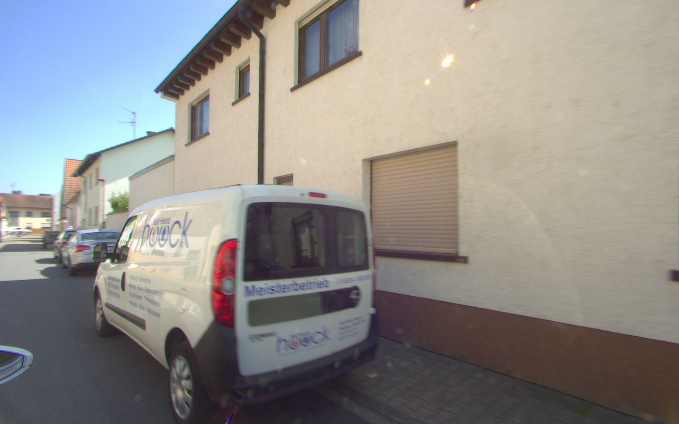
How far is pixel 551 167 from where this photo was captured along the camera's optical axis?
11.0 ft

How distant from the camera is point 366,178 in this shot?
530 centimetres

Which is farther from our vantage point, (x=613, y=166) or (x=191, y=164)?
(x=191, y=164)

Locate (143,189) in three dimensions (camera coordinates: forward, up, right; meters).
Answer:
(15.52, 1.23, -8.81)

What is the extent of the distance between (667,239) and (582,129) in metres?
1.11

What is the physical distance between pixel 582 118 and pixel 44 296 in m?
9.94

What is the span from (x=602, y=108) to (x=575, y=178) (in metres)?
0.63

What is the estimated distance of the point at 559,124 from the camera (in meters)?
3.32

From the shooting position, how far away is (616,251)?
298cm

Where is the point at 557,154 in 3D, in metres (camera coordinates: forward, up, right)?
(3.33, 0.59, 2.08)

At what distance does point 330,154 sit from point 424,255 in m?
2.35

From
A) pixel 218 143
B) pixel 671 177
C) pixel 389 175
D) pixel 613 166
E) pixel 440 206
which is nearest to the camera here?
pixel 671 177

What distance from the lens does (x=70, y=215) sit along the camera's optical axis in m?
44.5

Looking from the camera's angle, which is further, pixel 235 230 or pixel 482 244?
pixel 482 244

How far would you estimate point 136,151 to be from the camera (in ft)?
83.3

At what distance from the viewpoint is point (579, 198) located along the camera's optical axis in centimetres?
318

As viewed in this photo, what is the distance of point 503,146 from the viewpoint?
3.71 m

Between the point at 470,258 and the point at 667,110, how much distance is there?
6.72ft

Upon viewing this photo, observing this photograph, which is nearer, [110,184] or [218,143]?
[218,143]

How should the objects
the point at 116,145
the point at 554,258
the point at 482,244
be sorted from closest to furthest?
the point at 554,258
the point at 482,244
the point at 116,145

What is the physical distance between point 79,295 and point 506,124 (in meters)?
8.98

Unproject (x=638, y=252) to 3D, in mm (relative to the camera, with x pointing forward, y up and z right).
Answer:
(2869, -272, 2471)

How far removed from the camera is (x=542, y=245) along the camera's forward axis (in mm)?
3422
